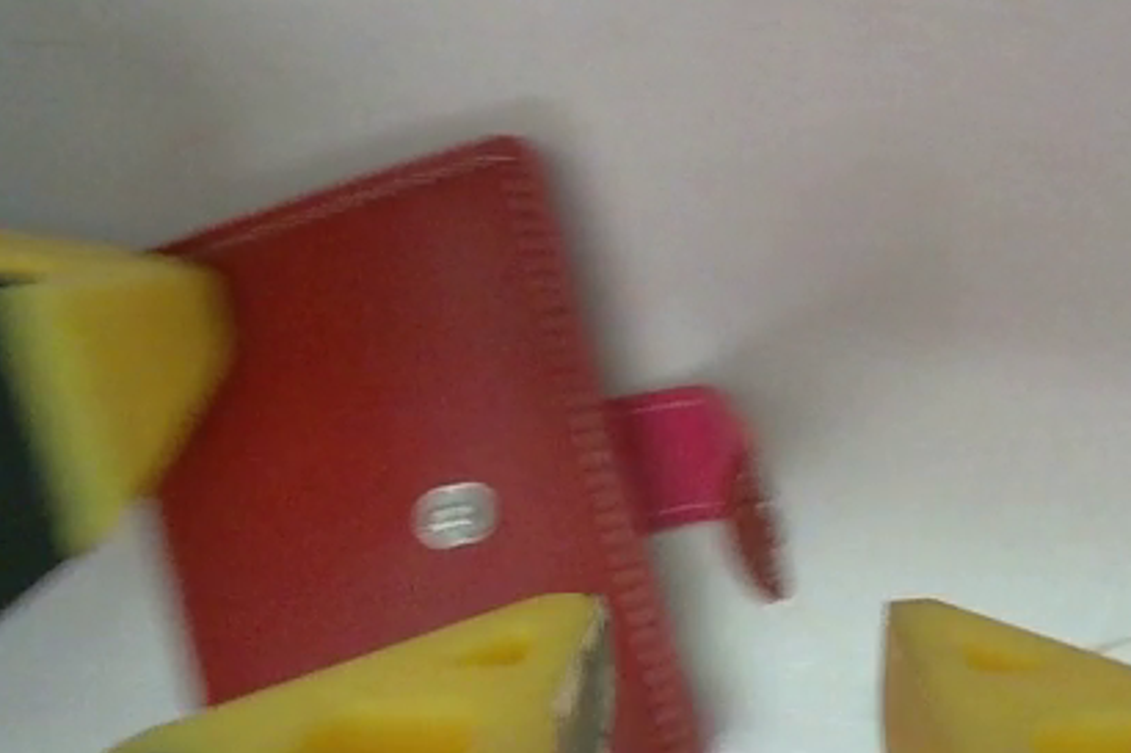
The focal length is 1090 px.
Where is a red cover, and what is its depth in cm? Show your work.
Pixel: (415, 346)
Edges: (181, 592), (623, 472)
Apparent size = sqrt((623 - 181)^2 + (592 - 472)^2) = 458 px
Physical size: about 7.1 cm
Distance from the camera = focal length * physical size / apparent size = 1090 * 7.1 / 458 = 16.9 cm
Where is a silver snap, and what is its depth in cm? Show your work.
Pixel: (456, 511)
Edges: (415, 514), (495, 514)
Apparent size = 495 - 415 = 80 px
Physical size: about 1.2 cm
Distance from the camera = focal length * physical size / apparent size = 1090 * 1.2 / 80 = 16.4 cm
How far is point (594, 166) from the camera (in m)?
0.170
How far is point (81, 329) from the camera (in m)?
0.131
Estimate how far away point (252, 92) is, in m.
0.176
